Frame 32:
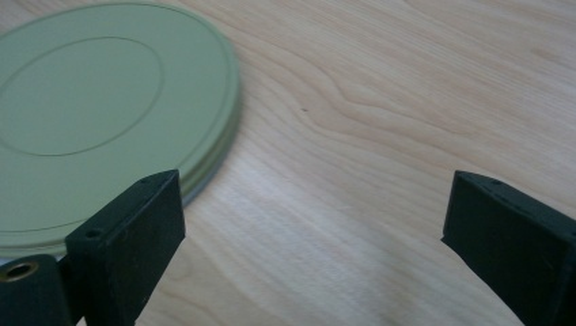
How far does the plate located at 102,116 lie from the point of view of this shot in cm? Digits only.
14.4
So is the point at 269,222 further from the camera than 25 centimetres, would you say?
No.
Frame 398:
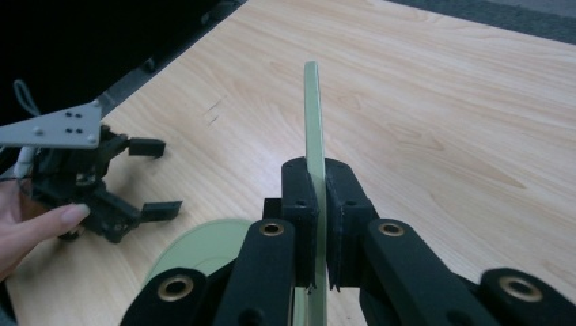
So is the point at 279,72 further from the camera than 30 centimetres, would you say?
Yes.
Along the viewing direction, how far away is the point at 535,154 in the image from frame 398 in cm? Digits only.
26.5
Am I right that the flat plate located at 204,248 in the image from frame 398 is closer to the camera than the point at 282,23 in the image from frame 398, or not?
Yes.
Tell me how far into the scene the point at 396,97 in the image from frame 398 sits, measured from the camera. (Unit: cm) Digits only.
33.5
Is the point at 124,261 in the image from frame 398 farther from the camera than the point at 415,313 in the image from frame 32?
Yes.
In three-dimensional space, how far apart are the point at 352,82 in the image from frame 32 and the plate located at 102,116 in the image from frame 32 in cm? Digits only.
13.4
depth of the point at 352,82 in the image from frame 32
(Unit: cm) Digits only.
17.2
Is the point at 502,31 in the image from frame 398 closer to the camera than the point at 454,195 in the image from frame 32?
No.
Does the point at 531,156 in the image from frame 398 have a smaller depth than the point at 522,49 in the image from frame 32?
No.
